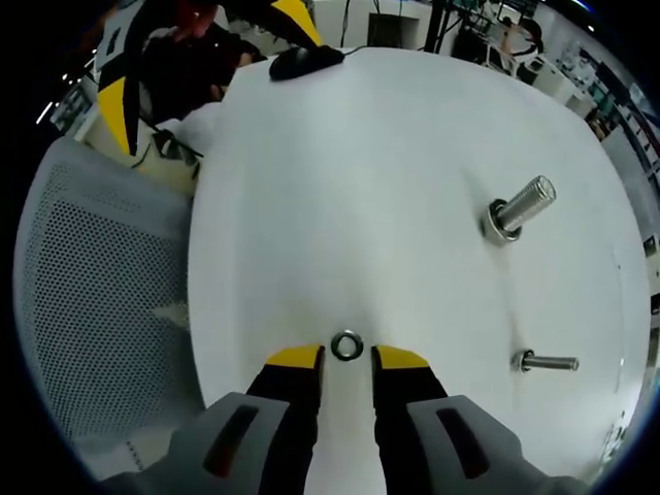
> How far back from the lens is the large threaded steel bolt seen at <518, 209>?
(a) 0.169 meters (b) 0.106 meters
(b) 0.106 meters
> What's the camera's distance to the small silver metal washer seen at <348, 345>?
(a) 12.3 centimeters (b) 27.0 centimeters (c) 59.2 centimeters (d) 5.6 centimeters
(a) 12.3 centimeters
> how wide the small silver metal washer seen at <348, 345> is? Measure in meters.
0.019 meters.
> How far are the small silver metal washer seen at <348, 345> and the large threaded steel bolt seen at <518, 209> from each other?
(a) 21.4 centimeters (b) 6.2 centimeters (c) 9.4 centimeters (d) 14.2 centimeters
(d) 14.2 centimeters
